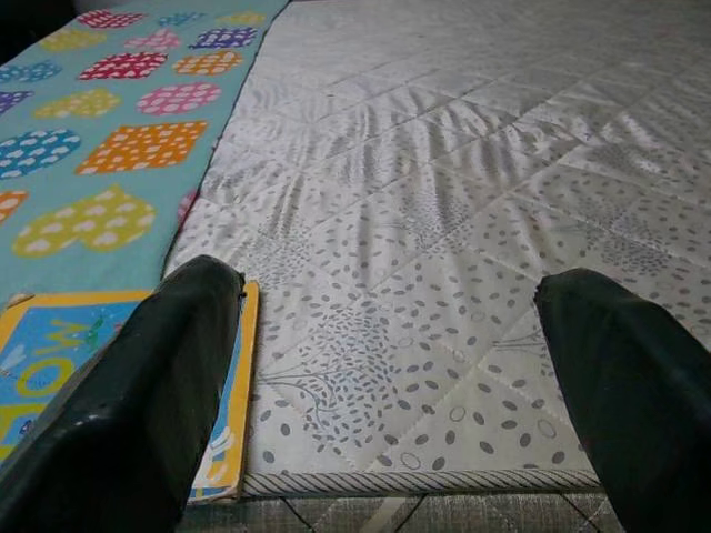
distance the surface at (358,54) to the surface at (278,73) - 16.2 centimeters
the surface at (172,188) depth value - 48.1 centimeters
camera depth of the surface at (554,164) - 48.2 centimeters
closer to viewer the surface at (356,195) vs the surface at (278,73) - the surface at (356,195)
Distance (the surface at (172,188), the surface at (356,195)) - 19.8 centimeters
